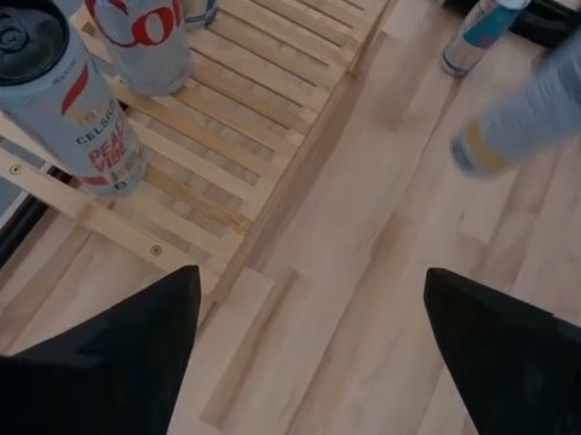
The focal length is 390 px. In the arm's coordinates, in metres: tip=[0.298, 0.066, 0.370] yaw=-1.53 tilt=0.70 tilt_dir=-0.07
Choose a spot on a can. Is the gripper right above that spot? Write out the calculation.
Can: at (22, 59)
Spot straight below the gripper: (267, 345)
Gap right in the image ≈ -0.132 m
Gap up in the image ≈ 0.115 m
Image right, in the arm's axes = (cos(yaw), sin(yaw)) = (cos(-1.53), sin(-1.53)) = (0.041, -0.999)
Image up, in the arm's axes = (-sin(yaw), cos(yaw)) = (0.999, 0.041)
Move = gap right × image right + gap up × image up = -0.132 × (0.041, -0.999) + 0.115 × (0.999, 0.041) = (0.109, 0.137) m
Target = tip + move = (0.298, 0.066) + (0.109, 0.137) = (0.407, 0.203) m
Distance to move = √(0.109² + 0.137²) = 0.175 m
Lined up (within 0.02 m)? 0.175 ≥ 0.02, so no
